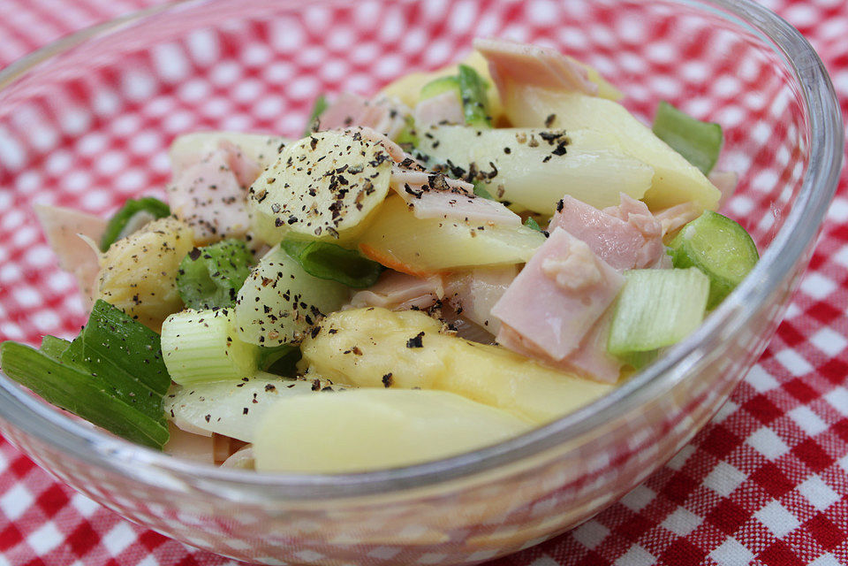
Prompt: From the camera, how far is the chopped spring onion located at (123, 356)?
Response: Maybe 207 millimetres.

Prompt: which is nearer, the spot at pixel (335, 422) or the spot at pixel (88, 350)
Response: The nearer one is the spot at pixel (335, 422).

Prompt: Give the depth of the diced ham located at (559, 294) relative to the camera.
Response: Roughly 184 millimetres.

